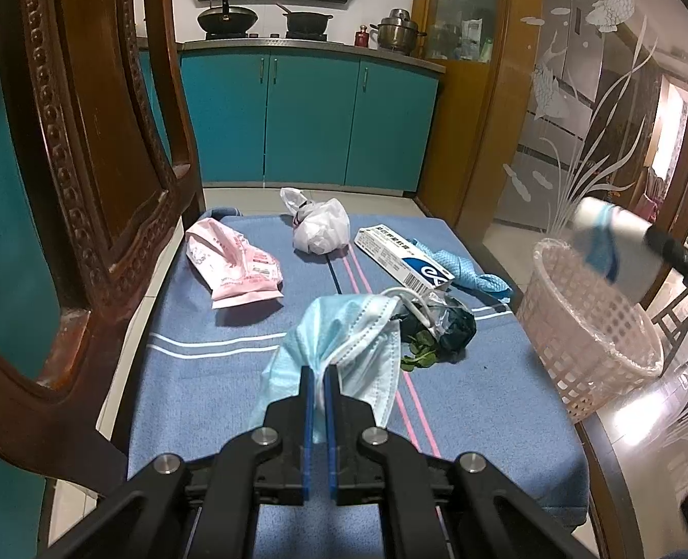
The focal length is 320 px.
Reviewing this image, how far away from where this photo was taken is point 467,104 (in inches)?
46.47

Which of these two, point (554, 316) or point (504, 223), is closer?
point (554, 316)

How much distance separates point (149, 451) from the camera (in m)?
0.164

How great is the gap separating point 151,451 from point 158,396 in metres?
0.048

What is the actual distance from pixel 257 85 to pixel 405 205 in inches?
38.80

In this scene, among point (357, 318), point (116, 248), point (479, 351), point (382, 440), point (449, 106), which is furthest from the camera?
point (449, 106)

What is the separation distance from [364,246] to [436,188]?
1273mm

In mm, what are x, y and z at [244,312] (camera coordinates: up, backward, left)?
(-32, -295, 96)

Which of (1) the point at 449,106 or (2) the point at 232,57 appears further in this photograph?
(1) the point at 449,106

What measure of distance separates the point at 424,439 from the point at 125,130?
0.350 meters

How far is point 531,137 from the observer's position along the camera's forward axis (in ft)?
2.754

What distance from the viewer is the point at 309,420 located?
86 millimetres

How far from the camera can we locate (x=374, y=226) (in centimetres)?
42.2

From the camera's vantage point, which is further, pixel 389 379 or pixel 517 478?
pixel 517 478

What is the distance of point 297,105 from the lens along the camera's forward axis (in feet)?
4.323

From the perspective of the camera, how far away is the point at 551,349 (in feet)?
1.096

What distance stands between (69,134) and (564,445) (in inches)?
17.79

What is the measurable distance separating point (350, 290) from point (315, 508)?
22.7 centimetres

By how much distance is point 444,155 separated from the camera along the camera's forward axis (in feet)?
4.632

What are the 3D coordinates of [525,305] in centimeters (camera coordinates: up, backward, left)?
(-3.3, -40.2, -26.5)

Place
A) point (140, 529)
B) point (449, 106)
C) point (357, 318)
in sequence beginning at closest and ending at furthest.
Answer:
point (140, 529) → point (357, 318) → point (449, 106)

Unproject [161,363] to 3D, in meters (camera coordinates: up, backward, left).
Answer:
(-0.069, -0.224, 0.151)

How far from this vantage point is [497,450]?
20.7 centimetres
